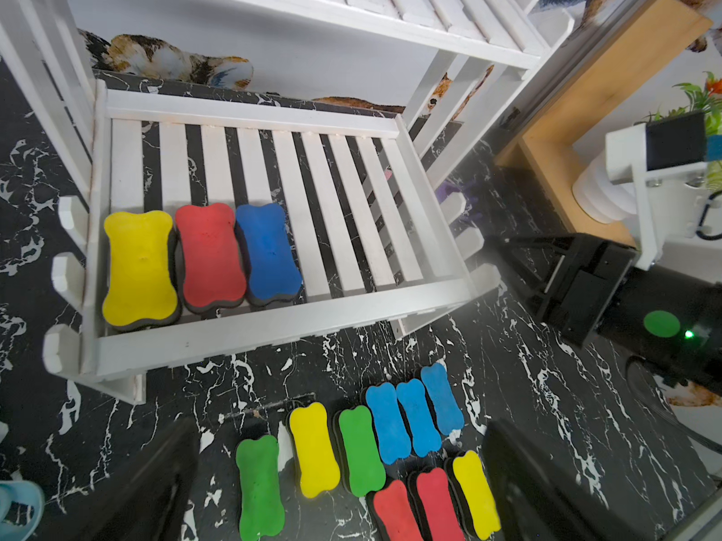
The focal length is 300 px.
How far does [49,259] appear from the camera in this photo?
28.0 cm

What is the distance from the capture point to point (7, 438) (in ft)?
0.729

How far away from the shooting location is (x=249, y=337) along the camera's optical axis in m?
0.187

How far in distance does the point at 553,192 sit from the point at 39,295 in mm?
720

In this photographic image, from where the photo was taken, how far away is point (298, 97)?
539mm

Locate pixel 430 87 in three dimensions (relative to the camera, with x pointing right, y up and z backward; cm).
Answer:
(6.8, 17.2, -30.4)

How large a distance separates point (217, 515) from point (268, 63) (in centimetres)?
55.6

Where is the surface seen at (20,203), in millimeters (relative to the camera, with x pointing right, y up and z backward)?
(-353, 65, -289)

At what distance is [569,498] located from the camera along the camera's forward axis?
2.66 inches

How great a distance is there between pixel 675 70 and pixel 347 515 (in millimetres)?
790

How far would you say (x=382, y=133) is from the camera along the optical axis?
0.333 meters

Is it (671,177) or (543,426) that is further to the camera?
(543,426)

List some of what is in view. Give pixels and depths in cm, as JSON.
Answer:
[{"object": "yellow eraser", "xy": [140, 268], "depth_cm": 16.5}]

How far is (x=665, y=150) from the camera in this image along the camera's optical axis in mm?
204

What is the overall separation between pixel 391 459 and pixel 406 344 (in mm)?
126

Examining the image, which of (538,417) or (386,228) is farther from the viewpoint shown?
(538,417)

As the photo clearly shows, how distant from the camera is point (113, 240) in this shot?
166mm
